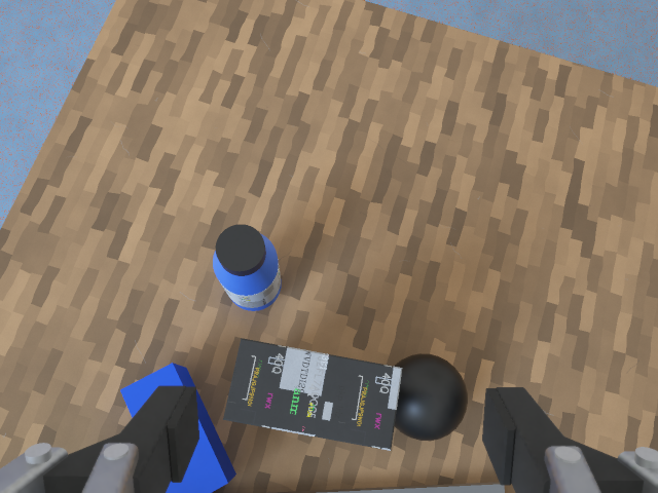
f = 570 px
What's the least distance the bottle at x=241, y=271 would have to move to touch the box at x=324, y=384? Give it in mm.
39
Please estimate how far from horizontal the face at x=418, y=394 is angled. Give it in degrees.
20
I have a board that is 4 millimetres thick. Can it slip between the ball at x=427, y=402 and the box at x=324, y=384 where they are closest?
Yes
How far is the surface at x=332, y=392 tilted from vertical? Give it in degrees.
90
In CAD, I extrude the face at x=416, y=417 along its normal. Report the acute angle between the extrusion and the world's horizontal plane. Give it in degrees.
53
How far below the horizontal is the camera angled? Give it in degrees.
74
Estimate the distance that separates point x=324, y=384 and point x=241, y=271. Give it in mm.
95
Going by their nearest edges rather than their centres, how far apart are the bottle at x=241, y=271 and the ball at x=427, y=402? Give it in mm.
101
